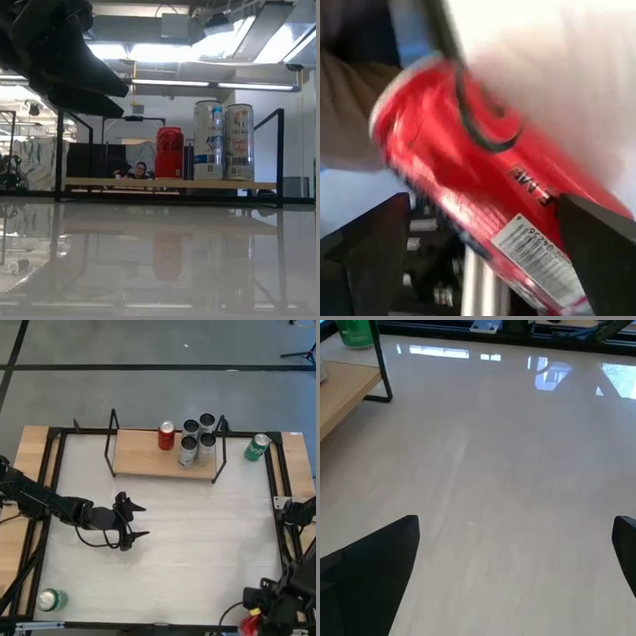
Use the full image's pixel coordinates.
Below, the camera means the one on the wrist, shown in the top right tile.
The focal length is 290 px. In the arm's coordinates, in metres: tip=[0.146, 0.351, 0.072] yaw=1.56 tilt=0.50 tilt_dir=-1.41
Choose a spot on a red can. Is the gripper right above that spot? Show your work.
Red can: pixel (480, 193)
Where the gripper would land: (492, 203)
Gap right in the image ≈ -0.005 m
Gap up in the image ≈ 0.003 m
Image right, in the arm's axes = (cos(yaw), sin(yaw)) = (cos(1.56), sin(1.56)) = (0.011, 1.000)
Image up, in the arm's axes = (-sin(yaw), cos(yaw)) = (-1.000, 0.011)
Move = gap right × image right + gap up × image up = -0.005 × (0.011, 1.000) + 0.003 × (-1.000, 0.011) = (-0.003, -0.005) m
New position = tip + move = (0.146, 0.351) + (-0.003, -0.005) = (0.143, 0.346) m
Length of the move = √((-0.003)² + (-0.005)²) = 0.006 m
Lined up (within 0.02 m)? 0.006 < 0.02, so yes
